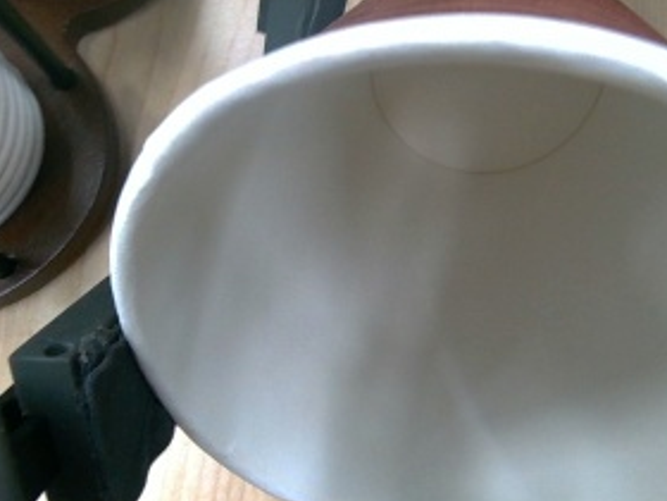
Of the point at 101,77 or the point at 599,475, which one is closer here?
the point at 599,475

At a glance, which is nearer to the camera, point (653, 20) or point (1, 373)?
point (1, 373)

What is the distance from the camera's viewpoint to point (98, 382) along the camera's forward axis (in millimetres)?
64

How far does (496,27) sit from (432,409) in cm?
7.2

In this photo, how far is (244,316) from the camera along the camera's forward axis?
8.4cm

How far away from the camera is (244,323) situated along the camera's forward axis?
3.31 inches

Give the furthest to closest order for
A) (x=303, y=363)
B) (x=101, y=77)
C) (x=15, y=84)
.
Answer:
(x=101, y=77)
(x=15, y=84)
(x=303, y=363)

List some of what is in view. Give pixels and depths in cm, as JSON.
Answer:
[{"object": "cup holder", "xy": [53, 199], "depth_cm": 17.1}]

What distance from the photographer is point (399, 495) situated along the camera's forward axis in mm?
83

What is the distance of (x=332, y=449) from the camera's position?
8.5cm

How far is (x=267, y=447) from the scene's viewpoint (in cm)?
8.1

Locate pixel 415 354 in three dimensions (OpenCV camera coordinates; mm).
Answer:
(16, 20, 99)

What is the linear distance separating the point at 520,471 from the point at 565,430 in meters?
0.010

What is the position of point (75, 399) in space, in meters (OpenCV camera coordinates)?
(-0.030, 0.017, 0.062)

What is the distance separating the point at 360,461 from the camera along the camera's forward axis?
8.6 cm

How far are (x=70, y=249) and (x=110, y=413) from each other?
0.398ft

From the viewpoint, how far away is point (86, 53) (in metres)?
0.194

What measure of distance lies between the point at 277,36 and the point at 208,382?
0.059 metres
